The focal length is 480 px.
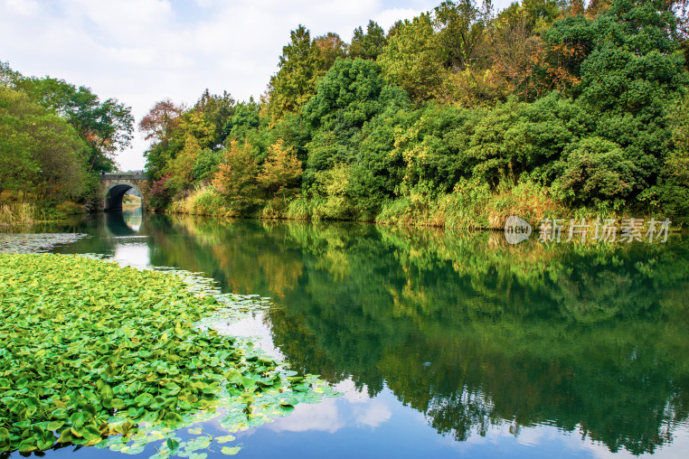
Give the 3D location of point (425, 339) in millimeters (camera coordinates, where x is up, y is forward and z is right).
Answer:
(-1292, 5684, 953)

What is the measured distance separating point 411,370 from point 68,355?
317 centimetres

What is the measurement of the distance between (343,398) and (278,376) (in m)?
0.63

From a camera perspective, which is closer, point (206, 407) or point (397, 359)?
point (206, 407)

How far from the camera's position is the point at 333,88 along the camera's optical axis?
28.1 meters

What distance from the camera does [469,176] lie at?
20417 mm

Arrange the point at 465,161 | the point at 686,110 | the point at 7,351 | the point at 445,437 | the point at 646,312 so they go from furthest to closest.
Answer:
the point at 465,161 > the point at 686,110 > the point at 646,312 > the point at 7,351 > the point at 445,437

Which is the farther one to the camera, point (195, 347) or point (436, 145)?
point (436, 145)

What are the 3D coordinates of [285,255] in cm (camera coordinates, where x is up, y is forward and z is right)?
(-70, 1319, -162)

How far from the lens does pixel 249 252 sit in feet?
45.1

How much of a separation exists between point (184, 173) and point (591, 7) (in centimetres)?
3212

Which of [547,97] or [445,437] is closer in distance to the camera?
[445,437]

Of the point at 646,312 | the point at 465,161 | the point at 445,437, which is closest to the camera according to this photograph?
the point at 445,437

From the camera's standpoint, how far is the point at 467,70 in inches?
941

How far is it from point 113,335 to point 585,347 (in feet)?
16.7

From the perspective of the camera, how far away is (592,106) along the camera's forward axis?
18.3m

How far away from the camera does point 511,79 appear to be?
22348 millimetres

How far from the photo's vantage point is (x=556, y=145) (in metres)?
17.5

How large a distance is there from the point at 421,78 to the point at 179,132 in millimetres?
27828

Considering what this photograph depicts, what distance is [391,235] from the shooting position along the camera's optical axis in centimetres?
1861

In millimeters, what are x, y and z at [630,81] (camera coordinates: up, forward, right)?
(5303, 17351, 10266)

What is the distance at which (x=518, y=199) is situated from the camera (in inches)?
718

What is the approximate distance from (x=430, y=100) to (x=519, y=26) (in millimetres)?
5441
